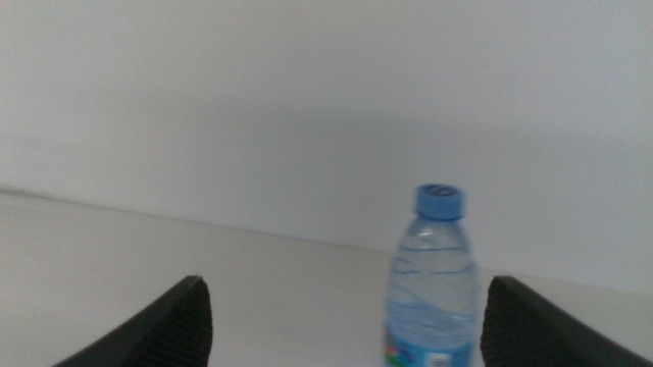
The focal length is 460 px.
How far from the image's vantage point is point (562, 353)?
0.083m

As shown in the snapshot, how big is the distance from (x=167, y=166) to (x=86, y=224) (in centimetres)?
15.2

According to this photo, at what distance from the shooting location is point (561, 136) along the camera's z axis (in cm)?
46.7

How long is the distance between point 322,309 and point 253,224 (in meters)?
0.172

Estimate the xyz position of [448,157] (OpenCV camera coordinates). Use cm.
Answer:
(14.0, -3.1, 50.3)

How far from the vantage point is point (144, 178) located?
616 millimetres

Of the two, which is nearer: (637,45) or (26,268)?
(637,45)

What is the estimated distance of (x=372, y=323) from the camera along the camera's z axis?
45.0 centimetres

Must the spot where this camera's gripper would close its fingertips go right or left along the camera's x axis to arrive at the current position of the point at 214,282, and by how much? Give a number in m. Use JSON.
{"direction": "left", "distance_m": 0.123}

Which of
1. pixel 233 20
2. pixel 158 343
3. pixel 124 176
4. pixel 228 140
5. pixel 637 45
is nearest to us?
pixel 158 343

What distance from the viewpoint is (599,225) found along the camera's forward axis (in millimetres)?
485

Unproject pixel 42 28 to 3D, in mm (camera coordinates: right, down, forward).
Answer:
(-346, -197, 577)

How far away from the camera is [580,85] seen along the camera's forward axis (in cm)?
44.7

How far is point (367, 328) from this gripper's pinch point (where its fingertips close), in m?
0.342

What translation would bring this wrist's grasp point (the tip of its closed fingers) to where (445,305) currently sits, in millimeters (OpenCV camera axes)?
(79, 50, 200)

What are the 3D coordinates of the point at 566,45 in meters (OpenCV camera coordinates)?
(0.234, -0.133, 0.438)

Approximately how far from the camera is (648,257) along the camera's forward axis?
0.482m

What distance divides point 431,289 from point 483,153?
0.225m

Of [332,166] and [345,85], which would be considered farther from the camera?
[332,166]

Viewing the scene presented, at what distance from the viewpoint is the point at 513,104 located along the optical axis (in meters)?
0.467

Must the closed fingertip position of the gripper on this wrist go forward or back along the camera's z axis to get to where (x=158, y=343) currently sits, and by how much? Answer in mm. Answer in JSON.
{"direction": "back", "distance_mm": 32}

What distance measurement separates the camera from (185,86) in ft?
1.816

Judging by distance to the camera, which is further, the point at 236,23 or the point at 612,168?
the point at 236,23

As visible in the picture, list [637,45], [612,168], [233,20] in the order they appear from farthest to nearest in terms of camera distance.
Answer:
[233,20] > [612,168] > [637,45]

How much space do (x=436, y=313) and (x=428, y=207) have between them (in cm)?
7.5

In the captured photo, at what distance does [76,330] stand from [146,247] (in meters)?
0.169

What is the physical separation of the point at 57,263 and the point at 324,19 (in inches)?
16.05
